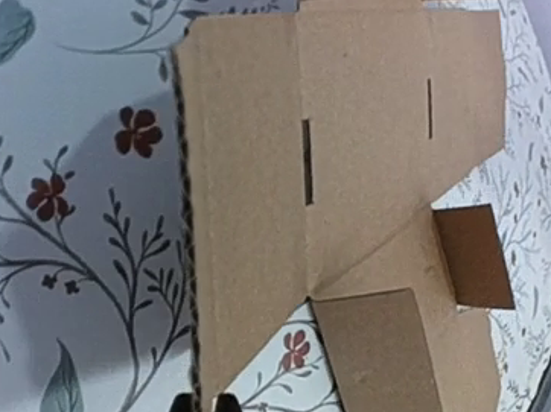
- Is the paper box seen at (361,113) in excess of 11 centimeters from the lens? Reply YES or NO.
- YES
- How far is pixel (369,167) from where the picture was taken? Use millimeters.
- 198 millimeters
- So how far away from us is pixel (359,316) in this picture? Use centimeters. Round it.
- 18 centimeters
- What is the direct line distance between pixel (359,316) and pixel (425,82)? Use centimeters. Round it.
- 11 centimeters
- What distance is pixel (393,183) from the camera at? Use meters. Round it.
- 0.22 meters
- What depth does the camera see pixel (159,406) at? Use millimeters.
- 144 millimeters
